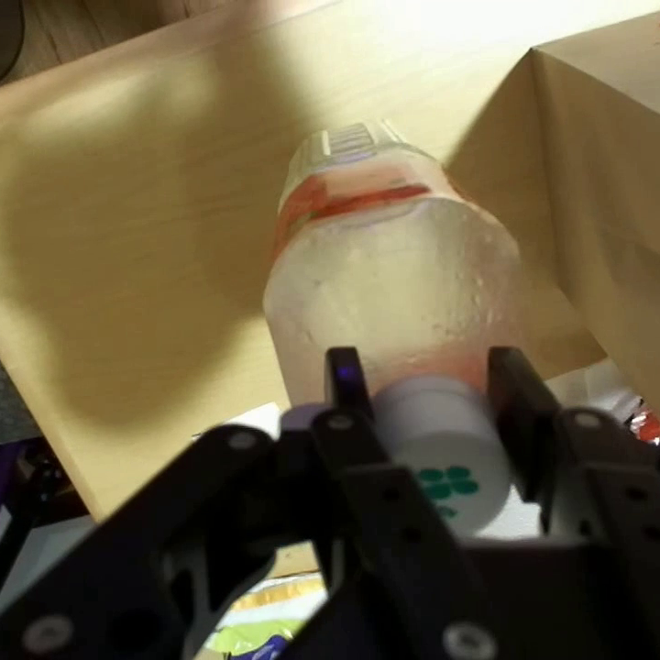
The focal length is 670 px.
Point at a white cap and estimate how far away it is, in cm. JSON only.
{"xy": [435, 420], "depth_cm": 14.8}
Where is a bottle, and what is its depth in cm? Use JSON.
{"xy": [395, 269], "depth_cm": 18.0}
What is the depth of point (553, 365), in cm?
64.8
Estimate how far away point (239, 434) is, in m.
0.120
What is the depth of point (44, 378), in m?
0.671
